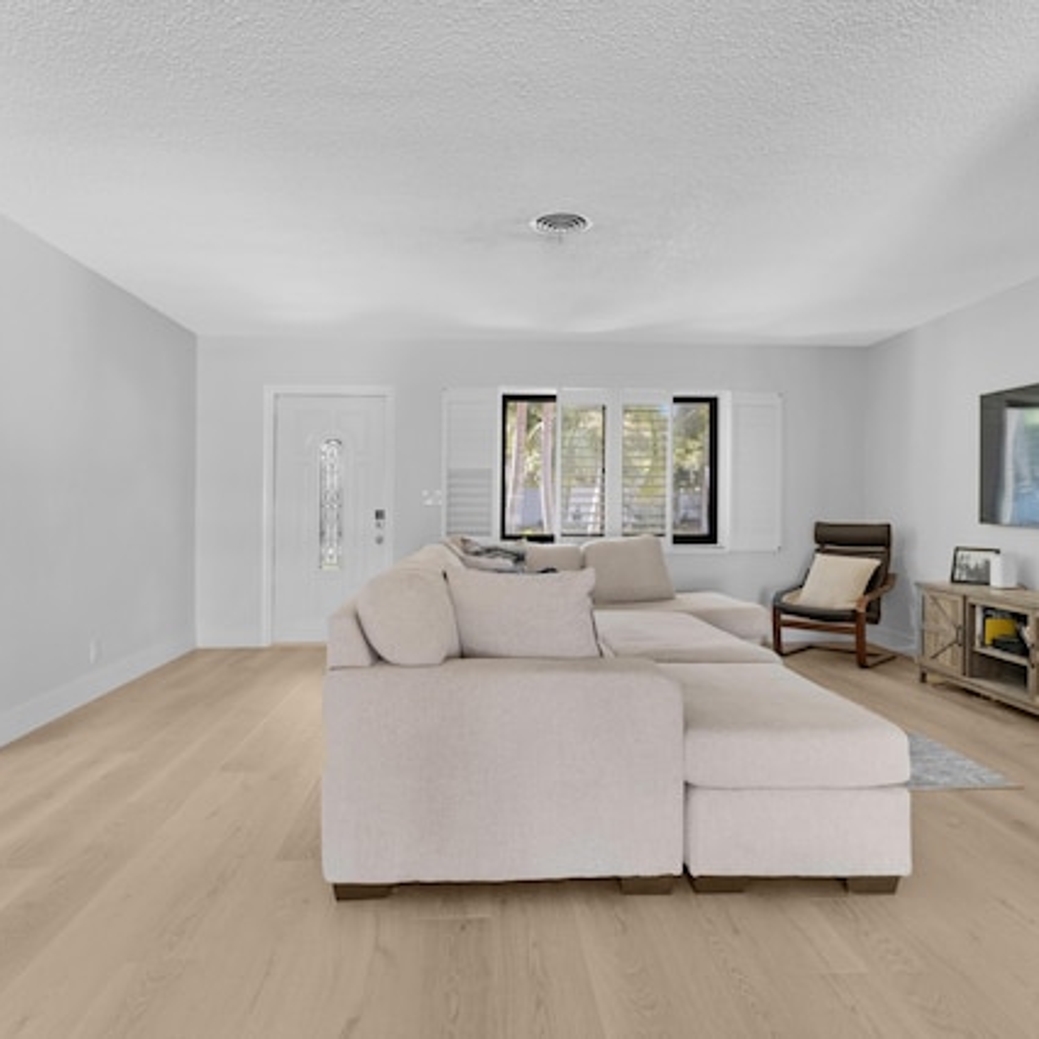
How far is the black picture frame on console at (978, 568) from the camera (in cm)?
502.0
